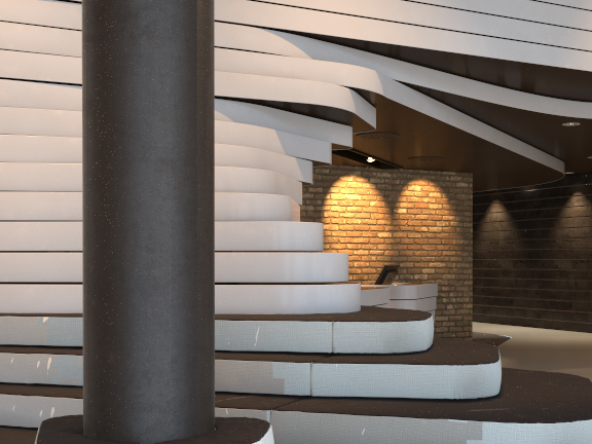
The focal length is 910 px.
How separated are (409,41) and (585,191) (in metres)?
8.95

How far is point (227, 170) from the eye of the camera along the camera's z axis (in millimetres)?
5705

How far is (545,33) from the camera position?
7740 mm

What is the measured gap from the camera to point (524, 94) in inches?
351

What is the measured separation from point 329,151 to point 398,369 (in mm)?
3321

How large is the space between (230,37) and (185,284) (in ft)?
13.8

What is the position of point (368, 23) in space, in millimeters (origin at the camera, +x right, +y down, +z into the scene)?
(556, -1510, 6973)

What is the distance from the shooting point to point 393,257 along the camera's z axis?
12868mm

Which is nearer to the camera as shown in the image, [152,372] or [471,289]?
[152,372]

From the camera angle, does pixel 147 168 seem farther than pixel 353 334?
No

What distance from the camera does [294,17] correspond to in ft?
22.0

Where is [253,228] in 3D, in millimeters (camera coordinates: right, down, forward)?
(-243, 41, 5244)

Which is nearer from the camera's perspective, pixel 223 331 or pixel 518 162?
pixel 223 331

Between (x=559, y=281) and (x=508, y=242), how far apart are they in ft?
5.12

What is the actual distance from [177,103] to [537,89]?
694 centimetres

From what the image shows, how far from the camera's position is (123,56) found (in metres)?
2.52

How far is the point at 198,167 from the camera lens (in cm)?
258

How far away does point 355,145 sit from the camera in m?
10.4

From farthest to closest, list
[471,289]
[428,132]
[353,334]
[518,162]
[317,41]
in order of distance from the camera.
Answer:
[471,289] > [518,162] > [428,132] > [317,41] > [353,334]

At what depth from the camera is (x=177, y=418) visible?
250 cm

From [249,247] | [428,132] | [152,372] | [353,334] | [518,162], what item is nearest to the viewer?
[152,372]

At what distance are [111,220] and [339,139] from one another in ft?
16.7

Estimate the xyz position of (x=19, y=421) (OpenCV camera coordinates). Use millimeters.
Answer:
(-1366, 990, 4511)
